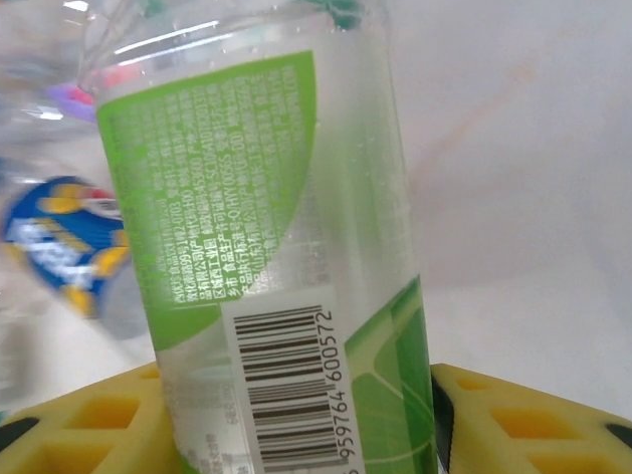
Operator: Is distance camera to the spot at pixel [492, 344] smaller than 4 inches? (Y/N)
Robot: N
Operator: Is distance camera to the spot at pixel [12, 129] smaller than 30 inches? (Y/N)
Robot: Y
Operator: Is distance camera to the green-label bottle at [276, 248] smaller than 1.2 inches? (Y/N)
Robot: N
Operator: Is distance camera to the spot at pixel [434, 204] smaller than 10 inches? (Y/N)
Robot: Y
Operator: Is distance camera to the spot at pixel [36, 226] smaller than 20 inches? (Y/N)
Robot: Y
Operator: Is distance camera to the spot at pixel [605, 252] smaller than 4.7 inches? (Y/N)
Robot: N
